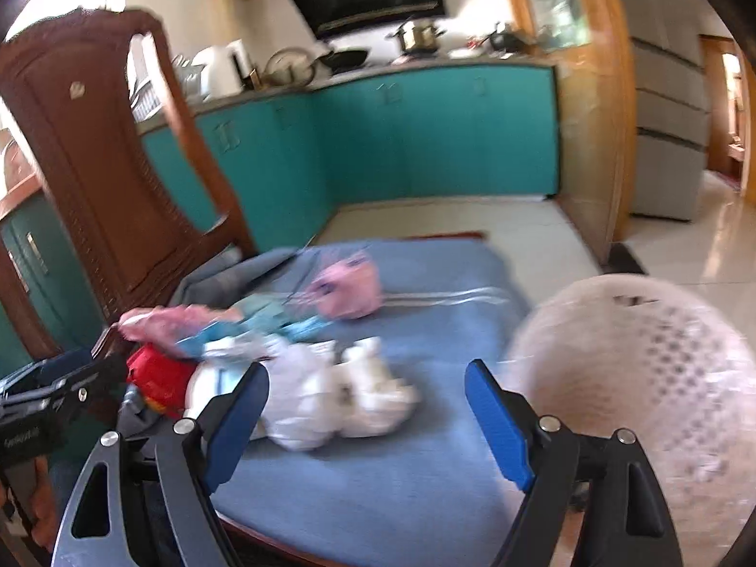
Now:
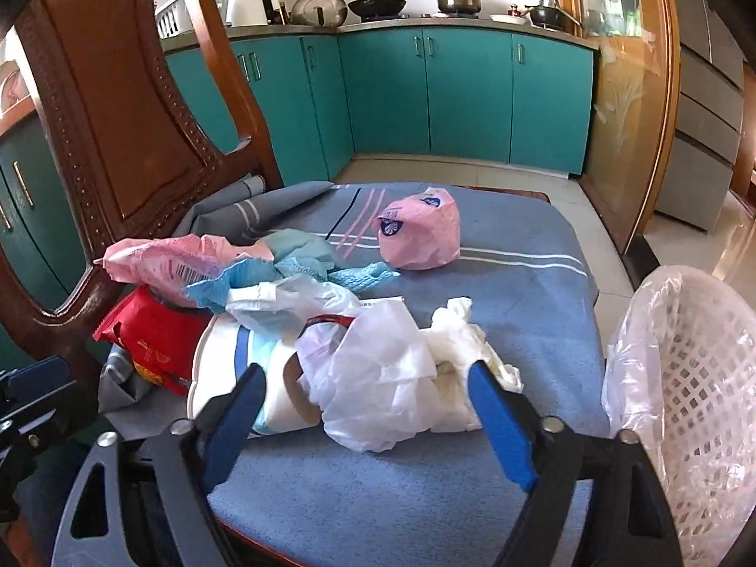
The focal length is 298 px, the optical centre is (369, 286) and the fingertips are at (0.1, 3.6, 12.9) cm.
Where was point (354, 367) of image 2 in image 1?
[280, 389]
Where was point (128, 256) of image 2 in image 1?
[137, 322]
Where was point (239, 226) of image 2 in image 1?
[221, 293]
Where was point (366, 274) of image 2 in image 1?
[306, 325]
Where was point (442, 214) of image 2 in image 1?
[361, 273]
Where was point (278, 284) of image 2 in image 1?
[237, 338]
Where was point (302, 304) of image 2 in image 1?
[253, 350]
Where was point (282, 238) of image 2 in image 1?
[248, 302]
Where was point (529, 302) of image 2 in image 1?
[442, 334]
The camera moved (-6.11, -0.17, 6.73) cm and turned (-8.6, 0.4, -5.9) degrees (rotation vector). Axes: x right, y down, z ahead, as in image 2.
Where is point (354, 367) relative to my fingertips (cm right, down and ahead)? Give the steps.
Same point in image 1: (280, 389)
Lens distortion: too large to triangulate
Estimated depth ≈ 12.4 cm
Right of the camera = (x - centre x) * depth / focal length = (354 - 369) * 12.4 / 298 = -0.6 cm
Down from the camera = (y - centre y) * depth / focal length = (367 - 286) * 12.4 / 298 = 3.4 cm
Offset = (right, down, depth) - fingertips = (-0.6, 3.4, 12.4) - (0.1, 3.6, 12.9) = (-0.7, -0.2, -0.5) cm
Would the fingertips close on that exact spot? yes
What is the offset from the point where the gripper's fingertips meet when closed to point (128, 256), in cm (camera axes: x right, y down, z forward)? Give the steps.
Same point in image 1: (137, 322)
Lens distortion: too large to triangulate
Estimated depth ≈ 15.0 cm
Right of the camera ≈ -16.2 cm
Down from the camera ≈ -2.0 cm
Offset = (right, down, depth) - fingertips = (-16.2, -2.0, 15.0) - (0.1, 3.6, 12.9) = (-16.3, -5.6, 2.1) cm
Would the fingertips close on that exact spot? no
